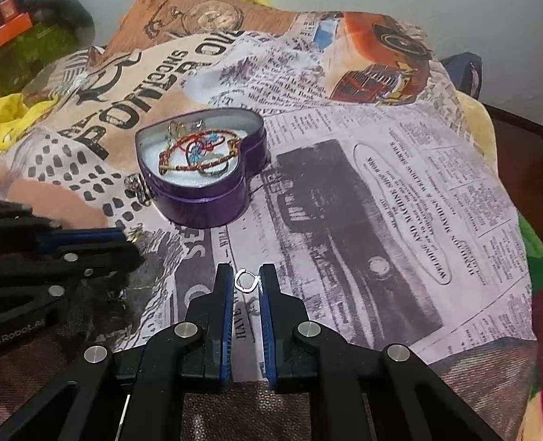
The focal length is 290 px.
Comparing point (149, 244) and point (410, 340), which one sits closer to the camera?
point (410, 340)

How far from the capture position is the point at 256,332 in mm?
137

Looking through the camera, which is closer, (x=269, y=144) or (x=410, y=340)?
(x=410, y=340)

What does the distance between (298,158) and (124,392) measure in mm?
199

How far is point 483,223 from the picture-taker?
0.180 metres

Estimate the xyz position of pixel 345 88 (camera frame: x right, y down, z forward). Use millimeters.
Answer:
(91, -155, 312)

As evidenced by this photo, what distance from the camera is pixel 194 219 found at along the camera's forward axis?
0.176 meters

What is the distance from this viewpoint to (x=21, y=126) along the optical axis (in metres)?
0.384

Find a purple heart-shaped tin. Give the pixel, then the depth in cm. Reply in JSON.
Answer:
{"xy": [203, 202], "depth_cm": 16.6}

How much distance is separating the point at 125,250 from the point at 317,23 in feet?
2.329

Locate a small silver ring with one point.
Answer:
(245, 280)

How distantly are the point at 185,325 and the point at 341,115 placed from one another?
0.790 ft

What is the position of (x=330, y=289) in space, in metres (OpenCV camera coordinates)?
(0.032, 0.037, 0.150)

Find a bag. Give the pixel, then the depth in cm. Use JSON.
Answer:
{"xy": [56, 2], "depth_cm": 86.8}

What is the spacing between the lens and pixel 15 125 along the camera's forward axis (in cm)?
40.8

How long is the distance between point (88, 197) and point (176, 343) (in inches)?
6.18

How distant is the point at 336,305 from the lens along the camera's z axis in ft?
0.472

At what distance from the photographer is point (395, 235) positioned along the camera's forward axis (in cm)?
17.4

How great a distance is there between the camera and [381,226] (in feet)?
0.588
